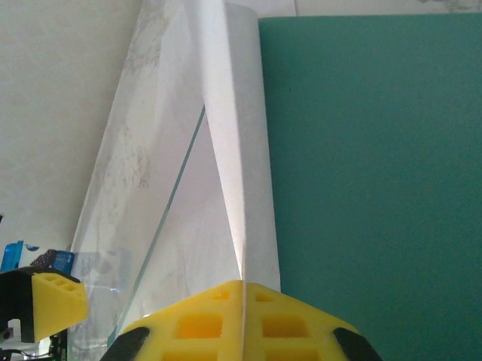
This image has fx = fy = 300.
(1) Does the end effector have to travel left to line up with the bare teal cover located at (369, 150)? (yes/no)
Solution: No
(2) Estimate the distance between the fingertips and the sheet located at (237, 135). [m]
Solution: The gap from the gripper tips to the sheet located at (237, 135) is around 0.093 m.
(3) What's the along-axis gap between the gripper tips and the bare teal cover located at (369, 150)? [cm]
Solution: The forward distance from the fingertips along the approach axis to the bare teal cover located at (369, 150) is 3.1 cm.
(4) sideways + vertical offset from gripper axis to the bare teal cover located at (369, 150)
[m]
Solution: The in-plane displacement from the gripper axis to the bare teal cover located at (369, 150) amounts to 0.045 m right and 0.038 m up.
